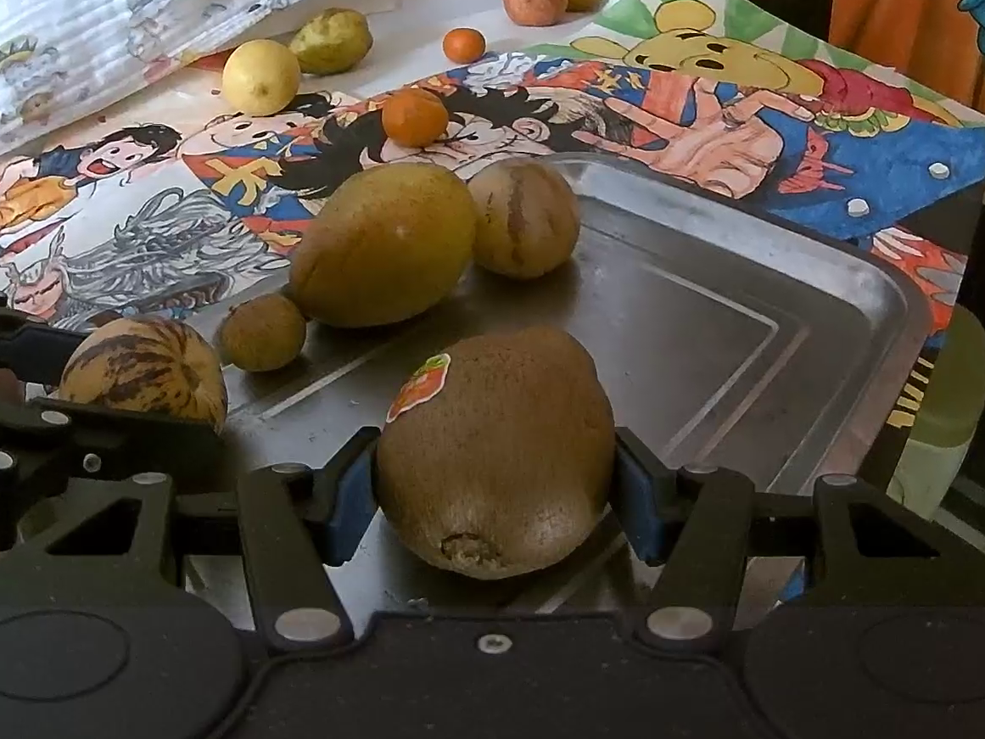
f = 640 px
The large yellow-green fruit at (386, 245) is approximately 0.061 meters in width.
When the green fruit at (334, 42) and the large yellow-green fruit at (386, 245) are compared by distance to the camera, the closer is the large yellow-green fruit.
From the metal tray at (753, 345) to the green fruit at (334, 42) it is 0.385 meters.
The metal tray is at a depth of 0.209 meters.
